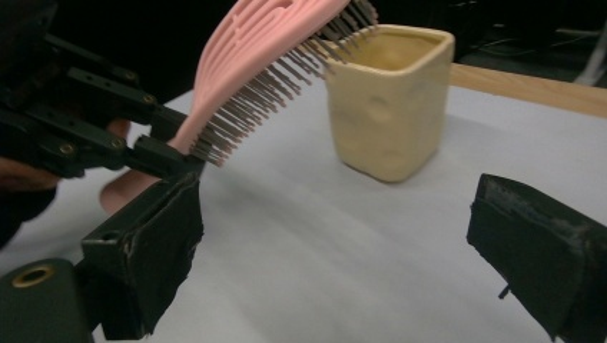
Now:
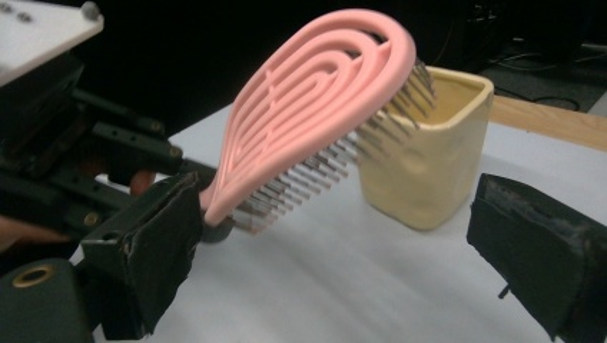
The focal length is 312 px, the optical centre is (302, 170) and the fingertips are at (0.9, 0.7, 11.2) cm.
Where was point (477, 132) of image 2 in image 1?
[437, 80]
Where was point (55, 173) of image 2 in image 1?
[30, 106]
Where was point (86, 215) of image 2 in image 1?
[62, 145]
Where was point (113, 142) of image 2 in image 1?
[88, 85]
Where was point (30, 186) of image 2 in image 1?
[7, 114]
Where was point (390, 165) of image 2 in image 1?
[357, 116]
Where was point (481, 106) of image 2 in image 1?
[441, 56]
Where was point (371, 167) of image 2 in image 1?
[341, 123]
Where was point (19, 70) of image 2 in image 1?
out of view
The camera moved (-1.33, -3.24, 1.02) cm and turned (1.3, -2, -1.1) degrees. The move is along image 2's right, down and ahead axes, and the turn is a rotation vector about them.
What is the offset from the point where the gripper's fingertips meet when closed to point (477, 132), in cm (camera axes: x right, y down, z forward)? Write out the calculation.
Match in image 1: (437, 80)
Lens distortion: small
With the camera's turn undone = (437, 80) rotated by (-1.3, 2, 1.1) degrees = (451, 89)
Disparity in y = 89 - 132 = -43 px
Pixels from centre = 89 - 170 = -81 px
Depth = (focal length * move down - pixels from centre * move ahead) / disparity = (312 * (-3.24) - (-81) * 1.02) / (-43) = (-1010.88 - (-82.62)) / (-43) = -928.26 / (-43) = 21.6 cm
Right of the camera = (x - centre x) * depth / focal length = (477 - 302) * 21.6 / 312 = 12.1 cm
Down from the camera = (y - centre y) * depth / focal length = (132 - 170) * 21.6 / 312 = -2.6 cm
From the fingertips = (right, down, depth) - fingertips = (12.1, -2.6, 21.6) - (0.9, 0.7, 11.2) = (11.2, -3.3, 10.4) cm
Would closing now pinch that exact spot? no
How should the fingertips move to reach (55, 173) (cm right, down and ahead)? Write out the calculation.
Match in image 1: (30, 106)
Lens distortion: small
With the camera's turn undone = (30, 106) rotated by (-1.3, 2, 1.1) degrees = (51, 110)
Disparity in y = 110 - 173 = -63 px
Pixels from centre = 110 - 170 = -60 px
Depth = (focal length * move down - pixels from centre * move ahead) / disparity = (312 * (-3.24) - (-60) * 1.02) / (-63) = (-1010.88 - (-61.2)) / (-63) = -949.68 / (-63) = 15.1 cm
Right of the camera ~ -12.1 cm
Down from the camera ~ 0.1 cm
From the fingertips = (right, down, depth) - fingertips = (-12.1, 0.1, 15.1) - (0.9, 0.7, 11.2) = (-13.0, -0.6, 3.9) cm
Would closing now pinch that exact spot? no
